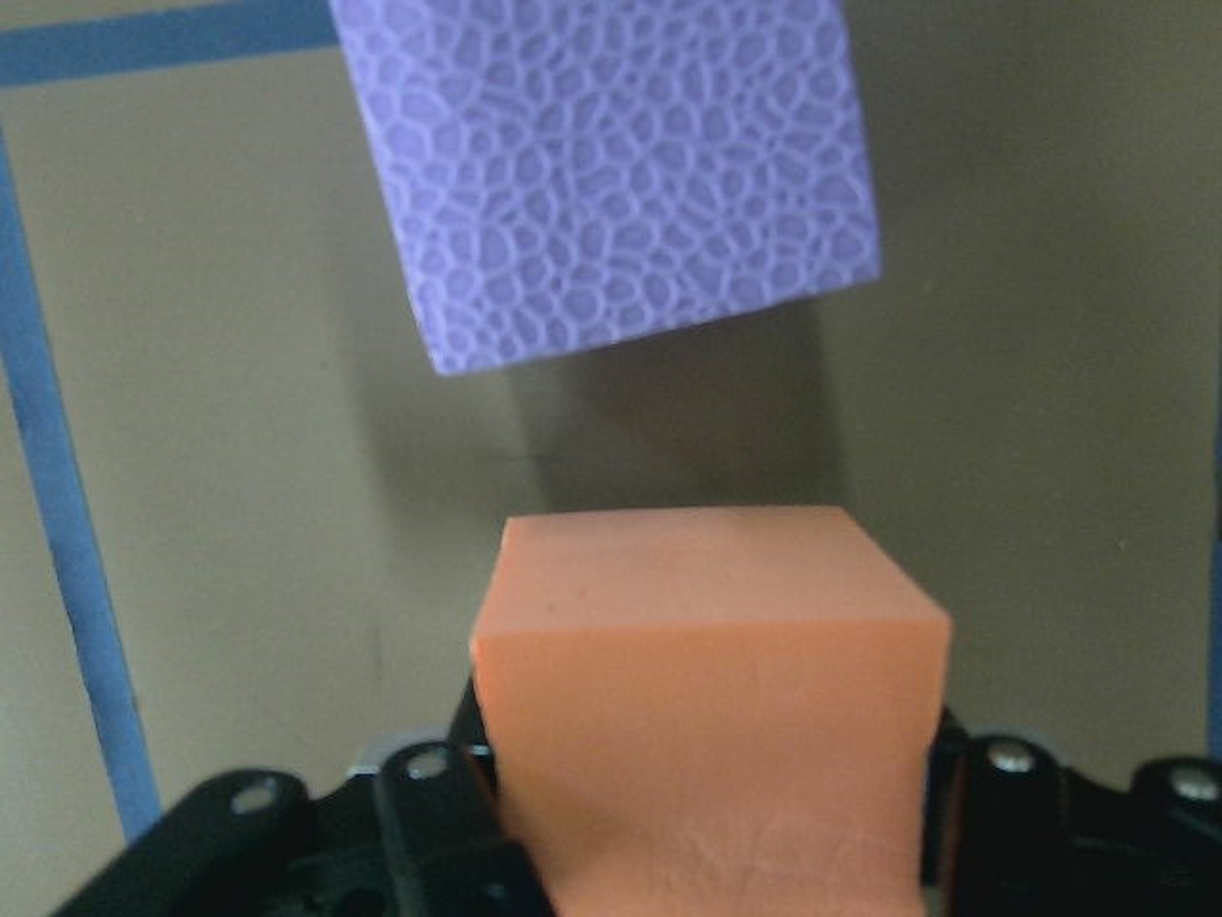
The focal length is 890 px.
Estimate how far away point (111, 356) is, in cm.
17.8
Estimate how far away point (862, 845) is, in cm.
9.2
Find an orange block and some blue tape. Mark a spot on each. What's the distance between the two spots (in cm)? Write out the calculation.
Orange block: pixel (711, 682), depth ≈ 11.6 cm
Blue tape: pixel (23, 333), depth ≈ 17.7 cm
Difference in the image plane ≈ 14.2 cm
Depth difference = 17.7 − 11.6 = 6.1 cm
Straight-line distance = √(difference in the image plane² + depth difference²) = √(14.2² + 6.1²) = 15.5 cm
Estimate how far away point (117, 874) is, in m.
0.092
